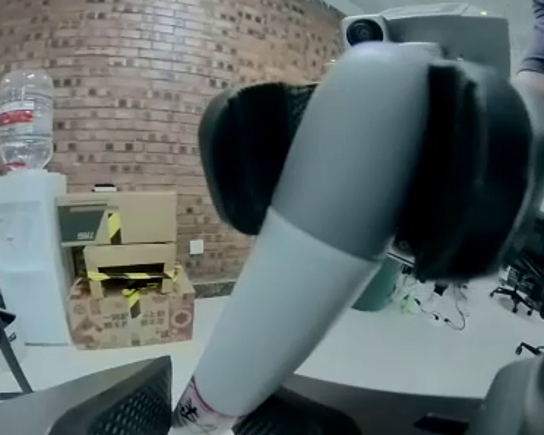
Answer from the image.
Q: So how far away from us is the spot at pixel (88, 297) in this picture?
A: 0.662 meters
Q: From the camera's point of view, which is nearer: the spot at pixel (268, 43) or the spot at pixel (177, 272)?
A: The spot at pixel (177, 272)
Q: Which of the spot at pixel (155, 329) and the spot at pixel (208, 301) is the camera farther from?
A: The spot at pixel (208, 301)
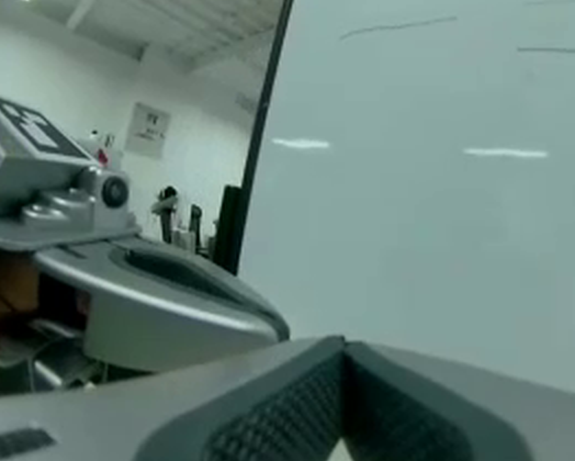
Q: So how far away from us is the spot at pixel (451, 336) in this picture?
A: 0.270 meters
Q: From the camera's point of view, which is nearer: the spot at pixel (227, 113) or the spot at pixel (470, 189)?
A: The spot at pixel (470, 189)
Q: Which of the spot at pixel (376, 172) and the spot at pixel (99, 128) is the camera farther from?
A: The spot at pixel (99, 128)
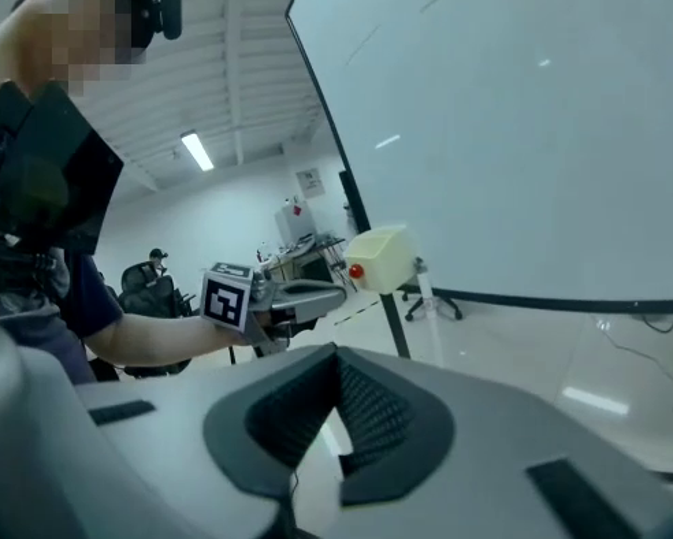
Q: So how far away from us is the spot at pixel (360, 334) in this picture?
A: 1.854 meters
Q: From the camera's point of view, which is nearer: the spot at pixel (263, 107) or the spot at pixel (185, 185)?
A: The spot at pixel (263, 107)
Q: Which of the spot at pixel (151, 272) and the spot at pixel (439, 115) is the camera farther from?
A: The spot at pixel (151, 272)
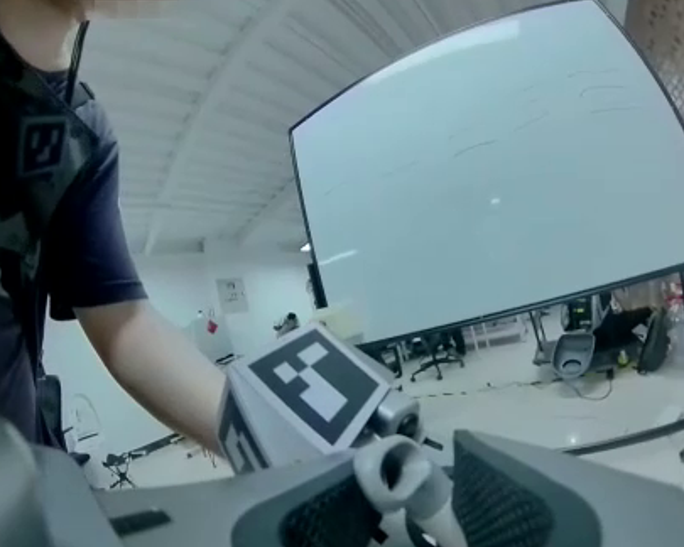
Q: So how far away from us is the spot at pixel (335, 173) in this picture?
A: 0.855 meters
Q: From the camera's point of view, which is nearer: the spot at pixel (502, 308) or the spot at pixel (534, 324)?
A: The spot at pixel (502, 308)
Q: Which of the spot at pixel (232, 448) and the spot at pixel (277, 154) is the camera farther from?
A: The spot at pixel (277, 154)
